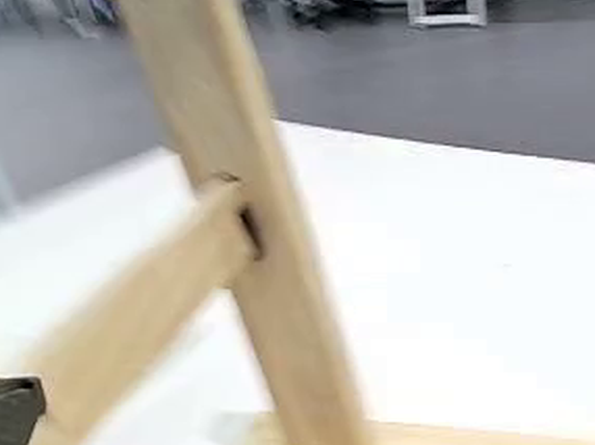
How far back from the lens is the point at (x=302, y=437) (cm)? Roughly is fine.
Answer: 24 cm
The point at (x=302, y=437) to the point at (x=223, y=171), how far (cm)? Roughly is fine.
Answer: 11 cm
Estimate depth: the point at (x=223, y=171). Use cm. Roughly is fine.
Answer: 21 cm
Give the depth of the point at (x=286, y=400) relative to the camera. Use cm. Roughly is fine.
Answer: 24 cm
